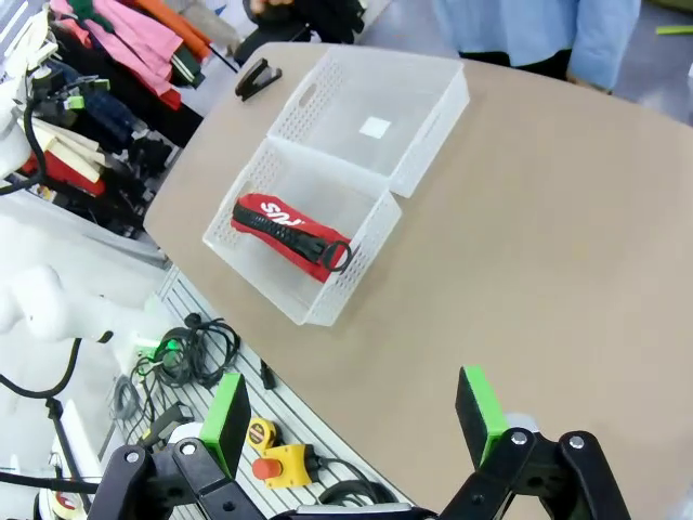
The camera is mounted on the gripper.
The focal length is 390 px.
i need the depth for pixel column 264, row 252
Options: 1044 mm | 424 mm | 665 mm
665 mm

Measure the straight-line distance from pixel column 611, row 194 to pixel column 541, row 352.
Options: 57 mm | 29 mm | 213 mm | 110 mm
213 mm

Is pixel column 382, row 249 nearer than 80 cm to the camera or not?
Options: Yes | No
Yes

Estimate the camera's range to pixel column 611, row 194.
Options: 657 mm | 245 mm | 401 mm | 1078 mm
401 mm

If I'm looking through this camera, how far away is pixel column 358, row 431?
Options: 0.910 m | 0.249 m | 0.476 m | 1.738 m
0.476 m

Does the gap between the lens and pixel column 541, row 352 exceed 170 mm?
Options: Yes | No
Yes

